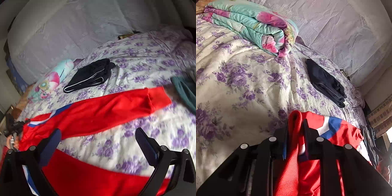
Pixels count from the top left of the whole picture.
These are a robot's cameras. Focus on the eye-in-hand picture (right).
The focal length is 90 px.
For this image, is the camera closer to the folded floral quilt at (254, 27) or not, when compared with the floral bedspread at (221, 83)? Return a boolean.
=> false
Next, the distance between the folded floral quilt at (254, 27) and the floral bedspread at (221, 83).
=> Around 21.0cm, point to point.
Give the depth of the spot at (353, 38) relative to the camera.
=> Approximately 51.1cm.
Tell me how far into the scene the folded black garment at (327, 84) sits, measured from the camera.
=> The camera is 39.9cm from the folded black garment at (327, 84).
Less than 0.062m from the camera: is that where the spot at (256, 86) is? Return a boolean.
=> false
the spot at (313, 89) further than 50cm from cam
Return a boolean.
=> false
